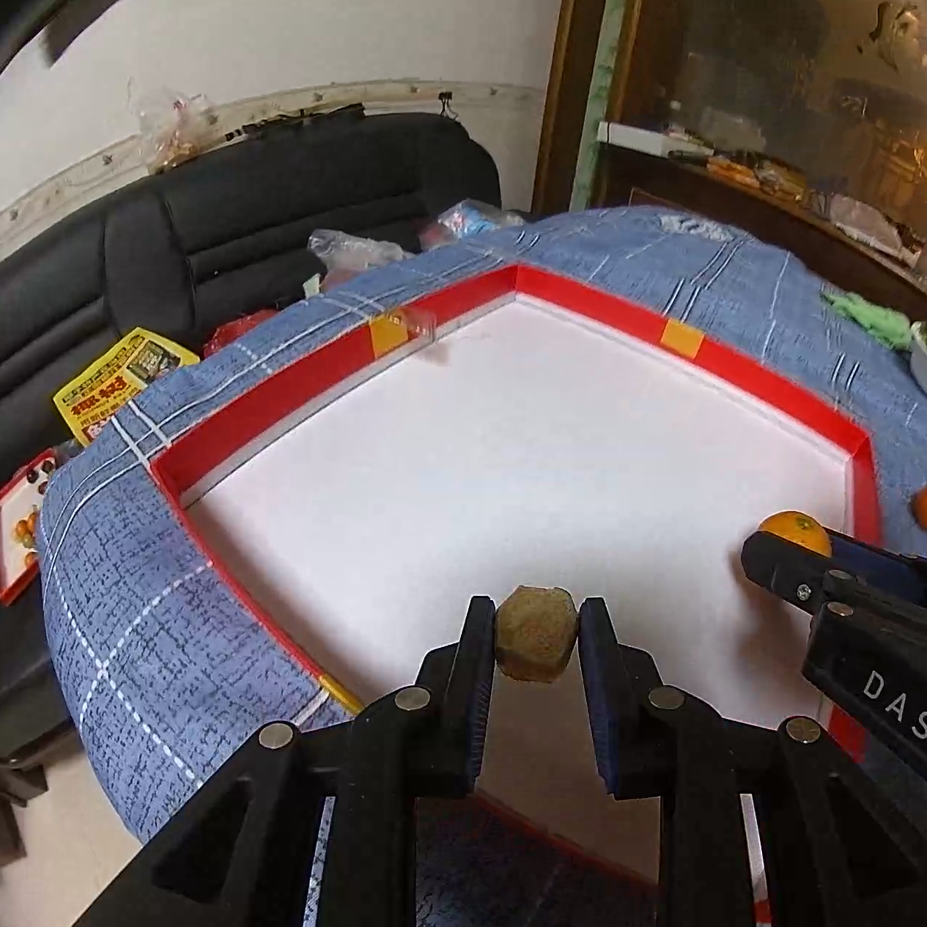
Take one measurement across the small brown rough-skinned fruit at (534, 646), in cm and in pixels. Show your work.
Physical span ≈ 2.5 cm
Opposite edges: (533, 682), (538, 587)
Span in pixels = √((538 - 533)² + (682 - 587)²) = 95 px
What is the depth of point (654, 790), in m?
0.063
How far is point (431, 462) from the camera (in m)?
0.182
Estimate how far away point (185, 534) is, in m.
0.136
